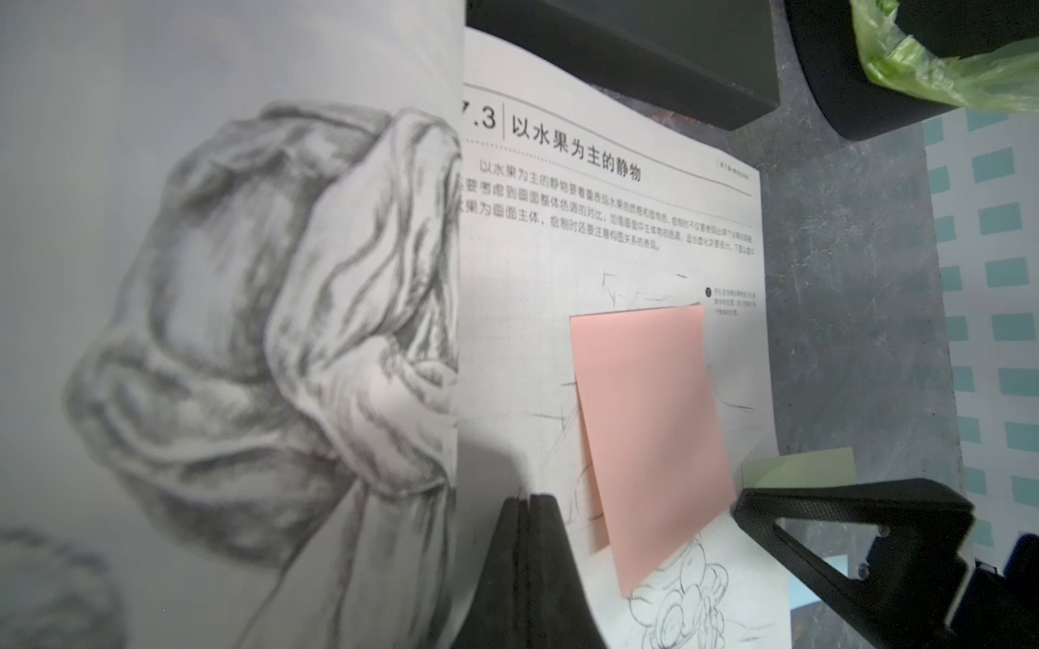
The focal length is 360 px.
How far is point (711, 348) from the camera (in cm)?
15.9
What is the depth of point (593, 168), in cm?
12.5
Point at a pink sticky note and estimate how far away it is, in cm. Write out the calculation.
Position in the image: (640, 368)
Edge pixels: (634, 311), (675, 550)
Apparent span = sqrt((675 - 634)**2 + (550 - 311)**2) = 242 px
True span ~ 8.5 cm
Depth = focal length * true span / apparent span = 360 * 8.5 / 242 = 12.6 cm
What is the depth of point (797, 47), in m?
0.255
